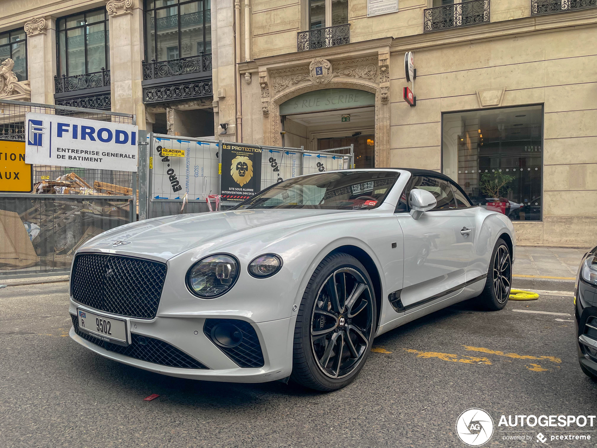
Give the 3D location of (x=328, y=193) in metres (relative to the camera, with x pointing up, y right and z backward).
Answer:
(0.24, 0.24, -3.76)

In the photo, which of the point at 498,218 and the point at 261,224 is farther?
the point at 498,218

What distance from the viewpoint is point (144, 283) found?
8.07 feet

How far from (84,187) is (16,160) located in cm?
90

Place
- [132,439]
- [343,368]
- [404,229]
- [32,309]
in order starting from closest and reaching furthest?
[132,439]
[343,368]
[404,229]
[32,309]

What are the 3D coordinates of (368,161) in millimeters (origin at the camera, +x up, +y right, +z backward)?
(2051, 2320, -15633)

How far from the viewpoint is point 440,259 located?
368cm

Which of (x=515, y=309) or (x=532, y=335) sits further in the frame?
(x=515, y=309)

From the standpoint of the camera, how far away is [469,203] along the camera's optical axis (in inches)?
188

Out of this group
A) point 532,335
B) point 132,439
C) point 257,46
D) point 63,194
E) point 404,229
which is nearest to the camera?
point 132,439

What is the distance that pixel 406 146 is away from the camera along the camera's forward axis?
1290 cm

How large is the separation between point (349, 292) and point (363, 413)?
70 centimetres

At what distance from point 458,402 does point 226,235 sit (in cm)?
156

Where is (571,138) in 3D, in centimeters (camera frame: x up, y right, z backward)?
(205, 652, -1130)

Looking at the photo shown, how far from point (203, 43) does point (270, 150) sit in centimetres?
864

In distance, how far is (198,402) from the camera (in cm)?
255

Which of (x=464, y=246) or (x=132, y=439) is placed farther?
(x=464, y=246)

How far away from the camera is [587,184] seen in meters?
11.2

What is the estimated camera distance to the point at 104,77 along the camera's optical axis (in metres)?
17.6

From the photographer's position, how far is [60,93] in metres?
18.6

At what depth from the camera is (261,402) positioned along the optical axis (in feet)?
8.41

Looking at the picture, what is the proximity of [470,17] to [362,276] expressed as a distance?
11.6 metres

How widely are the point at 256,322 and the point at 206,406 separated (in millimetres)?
600
